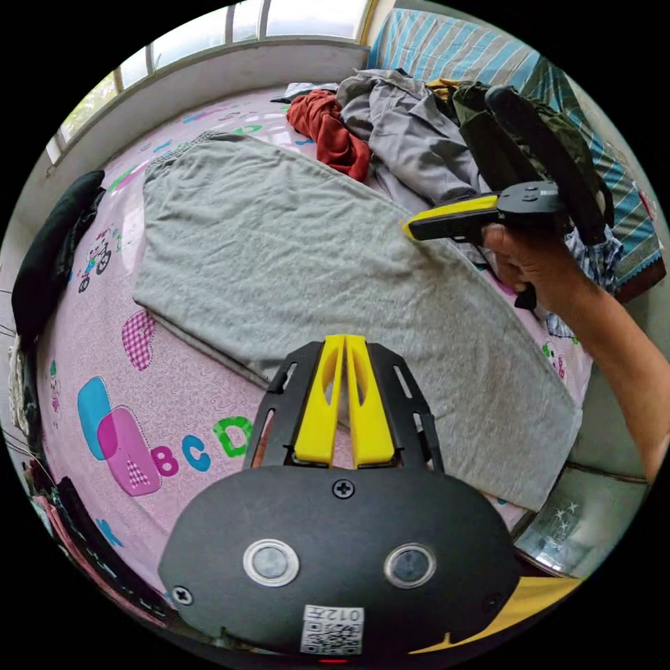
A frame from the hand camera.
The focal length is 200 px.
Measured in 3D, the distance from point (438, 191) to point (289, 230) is 292 mm.
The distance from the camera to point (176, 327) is 211 mm.
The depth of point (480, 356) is 270 mm.
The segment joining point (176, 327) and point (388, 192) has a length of 452 mm.
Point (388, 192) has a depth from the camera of 333 mm.
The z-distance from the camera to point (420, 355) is 250 mm.
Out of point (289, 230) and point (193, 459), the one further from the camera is point (289, 230).
